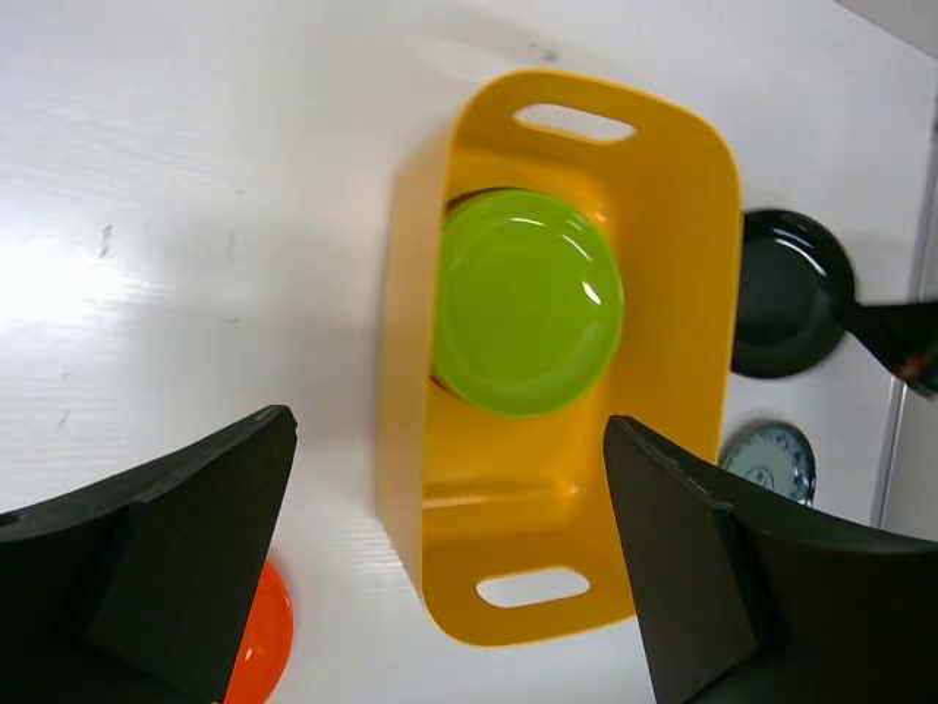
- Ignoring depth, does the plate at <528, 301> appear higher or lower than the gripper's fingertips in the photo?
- Higher
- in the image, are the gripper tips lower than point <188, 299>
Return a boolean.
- True
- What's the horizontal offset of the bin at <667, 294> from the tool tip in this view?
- 14.6 cm right
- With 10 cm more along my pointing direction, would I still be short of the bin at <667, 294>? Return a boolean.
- True
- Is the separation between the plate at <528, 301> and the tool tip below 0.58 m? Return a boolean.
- True
